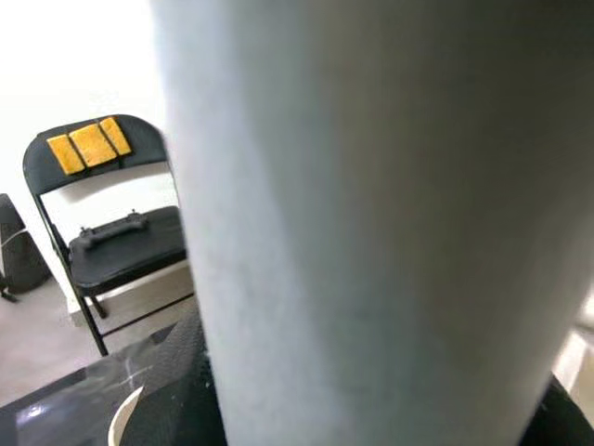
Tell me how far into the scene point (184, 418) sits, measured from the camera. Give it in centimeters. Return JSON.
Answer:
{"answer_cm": 6.0}
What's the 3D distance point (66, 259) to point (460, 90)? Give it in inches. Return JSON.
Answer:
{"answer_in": 44.9}
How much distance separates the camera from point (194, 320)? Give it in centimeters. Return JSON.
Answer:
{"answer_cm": 7.3}
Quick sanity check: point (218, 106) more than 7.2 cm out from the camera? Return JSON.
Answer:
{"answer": false}
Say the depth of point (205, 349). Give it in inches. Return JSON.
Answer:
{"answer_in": 2.7}
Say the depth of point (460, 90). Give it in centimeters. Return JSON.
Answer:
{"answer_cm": 4.3}
